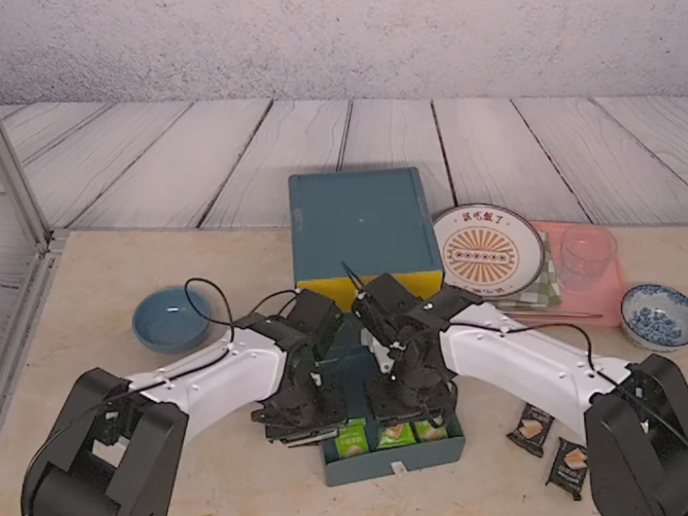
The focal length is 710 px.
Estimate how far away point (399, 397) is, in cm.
83.3
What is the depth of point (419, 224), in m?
0.941
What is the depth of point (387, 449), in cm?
91.1
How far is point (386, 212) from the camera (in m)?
0.946
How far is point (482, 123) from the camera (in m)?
1.109
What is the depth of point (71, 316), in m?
1.136
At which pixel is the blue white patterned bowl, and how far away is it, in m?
(648, 312), 1.100 m
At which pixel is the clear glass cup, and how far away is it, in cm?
(586, 251), 114.5 cm
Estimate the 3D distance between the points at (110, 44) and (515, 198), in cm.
69.2
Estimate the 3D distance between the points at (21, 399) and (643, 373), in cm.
85.4
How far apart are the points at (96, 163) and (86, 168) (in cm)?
1.9
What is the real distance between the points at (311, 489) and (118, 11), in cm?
69.5
